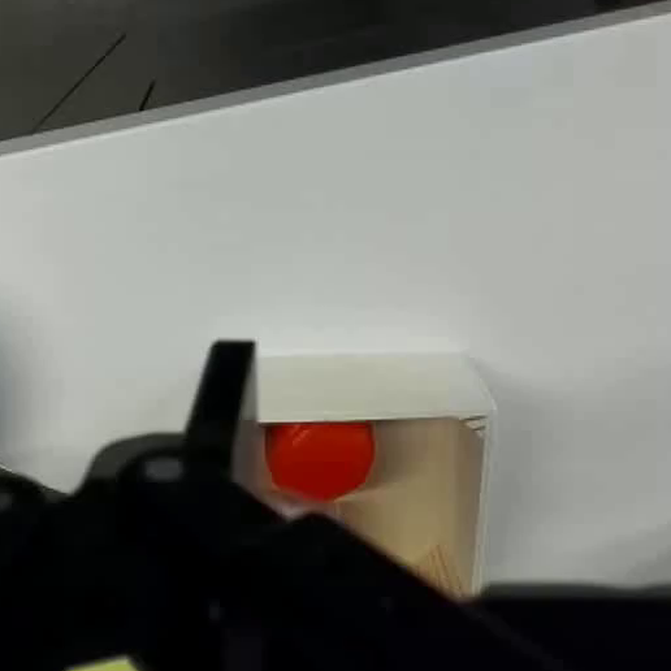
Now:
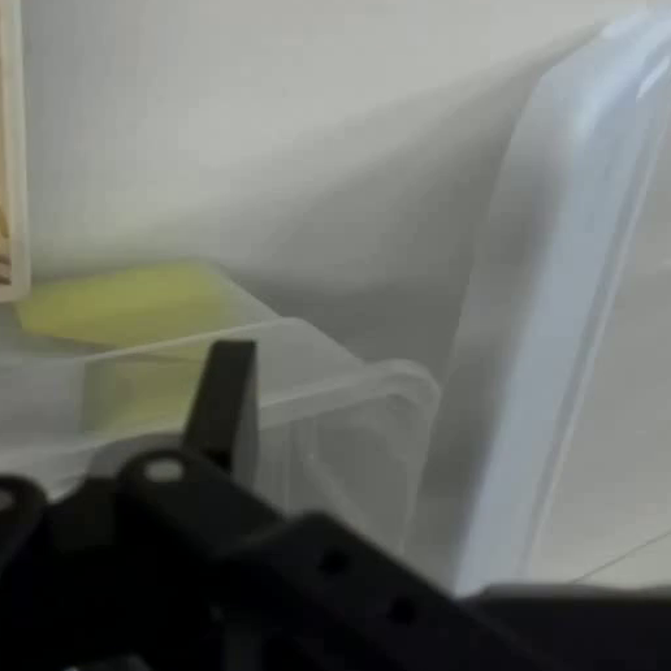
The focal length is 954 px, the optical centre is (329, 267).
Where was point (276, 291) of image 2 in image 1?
hidden
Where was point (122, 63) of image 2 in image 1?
[524, 498]
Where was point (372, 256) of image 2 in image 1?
hidden
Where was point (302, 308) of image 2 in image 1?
hidden
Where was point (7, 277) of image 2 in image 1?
hidden
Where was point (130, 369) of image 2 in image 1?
hidden
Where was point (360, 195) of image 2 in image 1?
[660, 566]
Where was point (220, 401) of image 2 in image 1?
on the gripper
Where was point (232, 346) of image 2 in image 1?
on the gripper
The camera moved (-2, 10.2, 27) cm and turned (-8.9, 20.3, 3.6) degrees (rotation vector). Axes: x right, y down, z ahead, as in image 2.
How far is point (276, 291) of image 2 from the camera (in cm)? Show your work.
Same point in image 1: hidden, so can't triangulate
Depth by eye ≈ 34.1 cm
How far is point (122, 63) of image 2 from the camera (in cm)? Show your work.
Same point in image 1: (524, 498)
Lens distortion: small
With the camera's turn undone = (524, 498) rotated by (8.9, -20.3, -3.6) degrees = (190, 341)
Disparity in y = 341 - 63 = 278 px
Pixels from centre = 341 - 267 = 74 px
Depth = (focal length × move down - pixels from centre × move ahead) / disparity = (954 × 10.2 - 74 × 27) / 278 = (9730.8 - 1998) / 278 = 7732.8 / 278 = 27.8 cm
